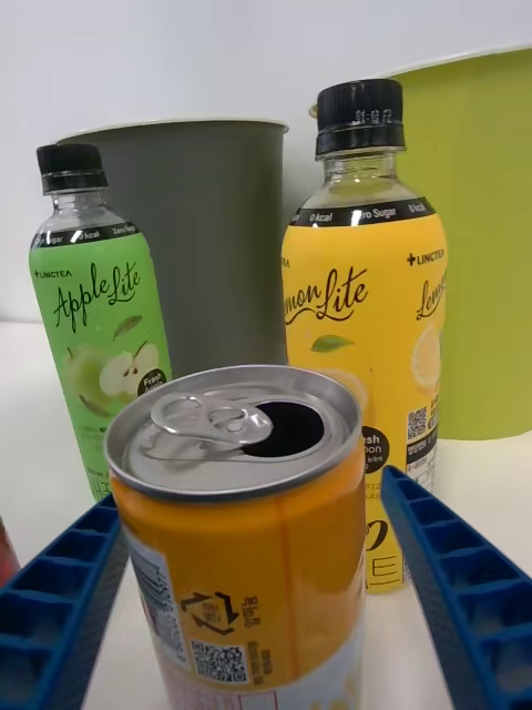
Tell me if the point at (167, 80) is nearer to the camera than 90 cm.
yes
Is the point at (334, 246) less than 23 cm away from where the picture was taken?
yes
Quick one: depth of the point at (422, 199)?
15.3 cm
